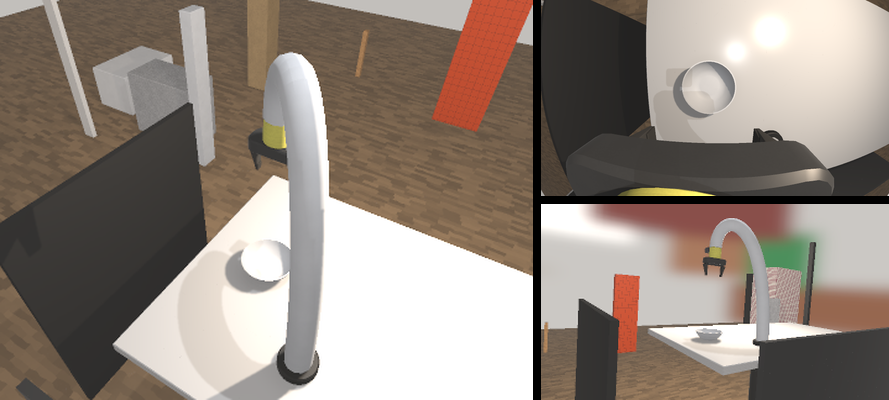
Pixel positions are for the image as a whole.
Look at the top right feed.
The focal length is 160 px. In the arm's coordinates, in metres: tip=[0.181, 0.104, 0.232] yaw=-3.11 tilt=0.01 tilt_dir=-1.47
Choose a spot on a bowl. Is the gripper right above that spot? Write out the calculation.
Bowl: at (709, 87)
Going straight down, the gripper lands at: (712, 83)
Error right in the picture ≈ -0.008 m
Error up in the picture ≈ -0.010 m
Picture right, in the arm's axes = (cos(yaw), sin(yaw)) = (cos(-3.11), sin(-3.11)) = (-1.000, -0.032)
Picture up, in the arm's axes = (-sin(yaw), cos(yaw)) = (0.032, -1.000)
Move = error right × picture right + error up × picture up = -0.008 × (-1.000, -0.032) + (-0.010) × (0.032, -1.000) = (0.008, 0.010) m
Goal = tip + move = (0.181, 0.104) + (0.008, 0.010) = (0.189, 0.114) m
Length of the move = √(0.008² + 0.010²) = 0.013 m
Lined up (within 0.02 m)? 0.013 < 0.02, so yes
